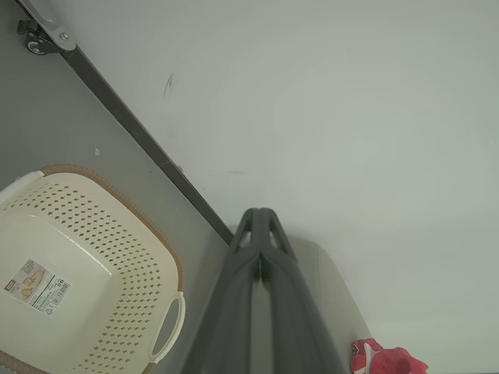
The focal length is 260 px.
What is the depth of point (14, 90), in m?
0.409
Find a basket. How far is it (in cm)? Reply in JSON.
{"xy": [56, 277], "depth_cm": 39.9}
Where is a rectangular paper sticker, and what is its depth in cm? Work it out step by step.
Location: (36, 286)
Edges: (16, 274), (60, 301)
Apparent span = sqrt((60 - 16)^2 + (301 - 274)^2) = 52 px
Actual span: about 7.8 cm
Distance = focal length * actual span / apparent span = 260 * 7.8 / 52 = 39.0 cm
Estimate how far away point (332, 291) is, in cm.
63.4
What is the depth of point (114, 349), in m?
0.354
